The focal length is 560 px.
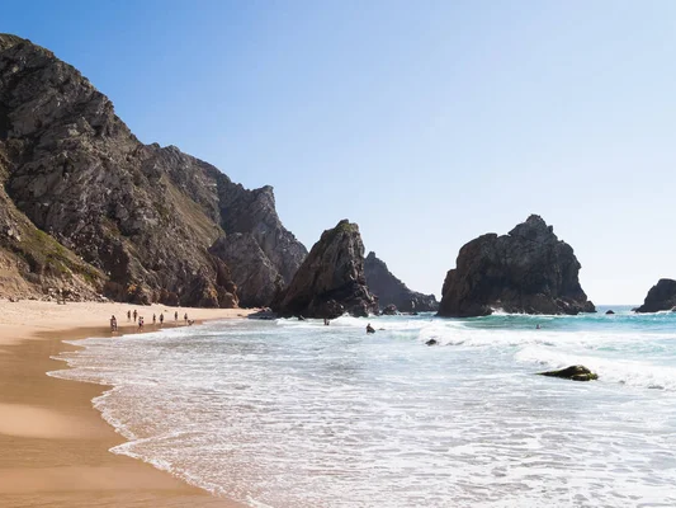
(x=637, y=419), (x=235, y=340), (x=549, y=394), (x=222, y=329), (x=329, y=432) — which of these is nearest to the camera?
(x=329, y=432)

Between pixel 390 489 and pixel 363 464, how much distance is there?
1388 mm

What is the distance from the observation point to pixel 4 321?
4261 cm

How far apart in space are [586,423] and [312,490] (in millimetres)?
8386

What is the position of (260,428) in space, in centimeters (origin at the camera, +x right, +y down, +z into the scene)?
(-164, 370, 1177)

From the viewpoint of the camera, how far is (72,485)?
699cm

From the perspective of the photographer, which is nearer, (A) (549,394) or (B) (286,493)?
(B) (286,493)

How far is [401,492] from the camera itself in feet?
25.3

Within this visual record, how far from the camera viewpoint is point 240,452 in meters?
9.61

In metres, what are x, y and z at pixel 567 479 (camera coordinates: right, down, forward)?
(3.51, 3.45, 8.63)

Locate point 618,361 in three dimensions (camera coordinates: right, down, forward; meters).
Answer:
(13.53, 5.19, 27.30)

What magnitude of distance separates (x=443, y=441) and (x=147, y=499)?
616 cm

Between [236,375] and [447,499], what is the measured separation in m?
14.6

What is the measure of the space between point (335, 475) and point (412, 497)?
1397 millimetres

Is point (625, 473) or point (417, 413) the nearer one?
point (625, 473)

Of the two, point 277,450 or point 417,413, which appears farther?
point 417,413

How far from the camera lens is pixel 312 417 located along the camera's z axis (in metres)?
13.3

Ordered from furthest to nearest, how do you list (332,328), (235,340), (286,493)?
(332,328), (235,340), (286,493)

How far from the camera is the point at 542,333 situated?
54350 mm

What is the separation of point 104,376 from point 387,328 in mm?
50759

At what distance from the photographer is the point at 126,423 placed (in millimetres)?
11581

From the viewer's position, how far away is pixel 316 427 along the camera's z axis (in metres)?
12.1

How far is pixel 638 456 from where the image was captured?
402 inches
